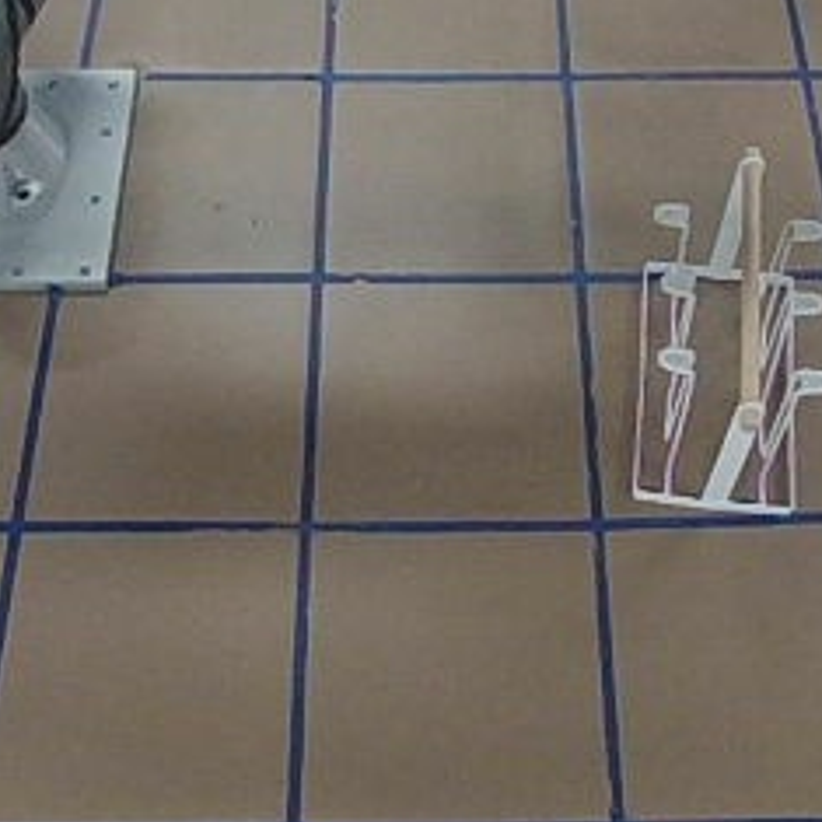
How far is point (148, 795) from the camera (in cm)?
95.7
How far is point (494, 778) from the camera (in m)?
0.961
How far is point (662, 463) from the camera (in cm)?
107.7
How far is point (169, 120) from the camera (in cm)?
127.1
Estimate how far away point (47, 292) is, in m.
1.176
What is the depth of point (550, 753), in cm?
97.1
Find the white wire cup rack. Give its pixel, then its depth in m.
(711, 334), 1.145 m
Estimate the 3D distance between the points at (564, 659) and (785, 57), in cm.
66.3
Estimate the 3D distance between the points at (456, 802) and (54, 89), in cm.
77.8
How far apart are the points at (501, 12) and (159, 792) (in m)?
0.825
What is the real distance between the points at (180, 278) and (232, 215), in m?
0.083
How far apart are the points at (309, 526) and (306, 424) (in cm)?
9.5
